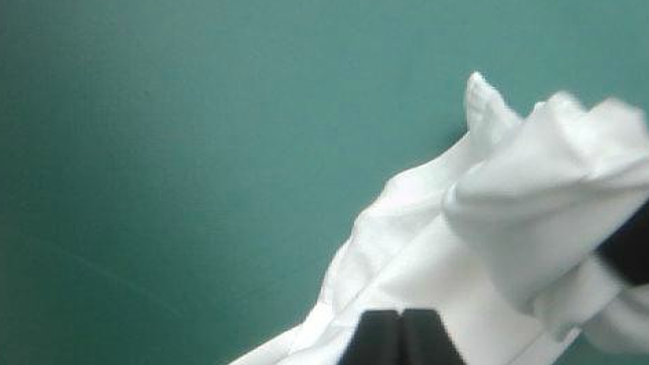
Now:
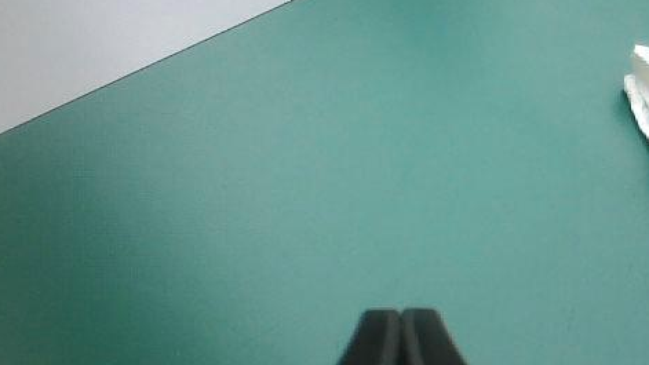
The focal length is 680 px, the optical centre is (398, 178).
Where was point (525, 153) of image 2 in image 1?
[563, 66]
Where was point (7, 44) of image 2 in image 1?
out of view
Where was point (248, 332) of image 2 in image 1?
[189, 318]
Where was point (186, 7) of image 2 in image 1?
out of view
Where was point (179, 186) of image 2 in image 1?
[79, 95]
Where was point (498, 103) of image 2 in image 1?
out of view
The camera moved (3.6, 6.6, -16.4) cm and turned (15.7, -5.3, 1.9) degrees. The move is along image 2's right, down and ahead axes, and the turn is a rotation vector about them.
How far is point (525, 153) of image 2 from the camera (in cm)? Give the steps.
Same point in image 1: (563, 66)
Lens distortion: small
With the camera's turn undone = (563, 66) rotated by (-15.7, 5.3, -1.9) degrees = (629, 247)
Parallax in x = 629 − 525 = 104 px
Pixels from centre = 629 − 398 = 231 px
Depth = (focal length × move right − pixels from centre × move ahead) ÷ parallax = (680 × 3.6 − 231 × (-16.4)) ÷ 104 = (2448 − (-3788.4)) ÷ 104 = 6236.4 ÷ 104 = 60.0 cm
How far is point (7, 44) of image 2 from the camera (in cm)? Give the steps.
Same point in image 1: out of view, so can't triangulate
Depth ≈ 198.3 cm
